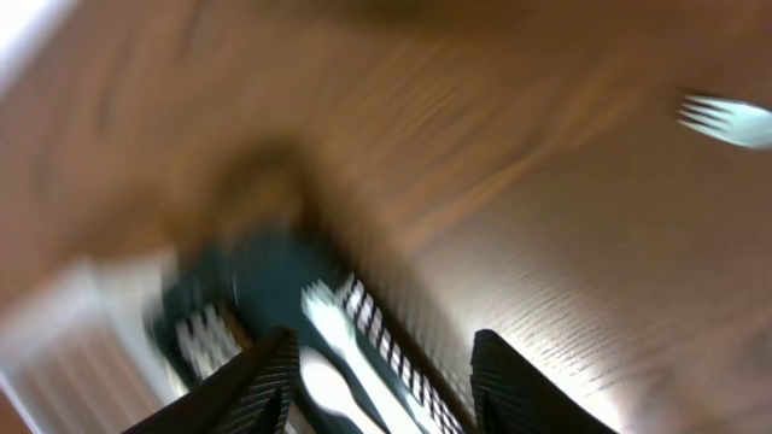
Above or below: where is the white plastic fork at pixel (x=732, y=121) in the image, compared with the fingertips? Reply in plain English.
The white plastic fork at pixel (x=732, y=121) appears above the fingertips in the image.
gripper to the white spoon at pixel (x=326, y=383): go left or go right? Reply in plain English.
In the photo, the white spoon at pixel (x=326, y=383) is found to the left of the gripper.
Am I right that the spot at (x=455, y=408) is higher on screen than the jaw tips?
No.
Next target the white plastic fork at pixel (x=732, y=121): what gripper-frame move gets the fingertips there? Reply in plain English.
From the current fingertip position, the white plastic fork at pixel (x=732, y=121) is reached by moving 233 millimetres to the right, 21 millimetres up and 192 millimetres forward.
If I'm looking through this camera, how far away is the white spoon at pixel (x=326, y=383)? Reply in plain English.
The white spoon at pixel (x=326, y=383) lies at roughly 328 millimetres from the camera.
